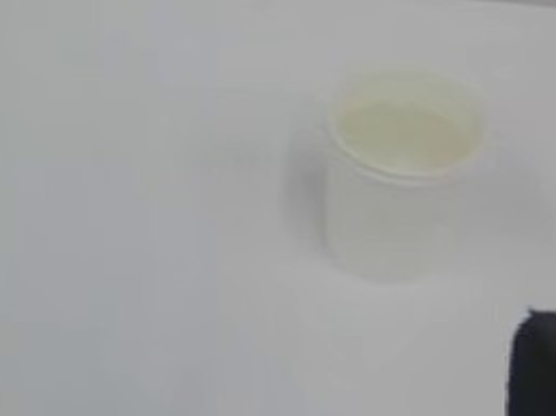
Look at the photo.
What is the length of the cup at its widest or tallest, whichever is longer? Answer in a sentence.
The maximum extent of the cup is roughly 0.099 m.
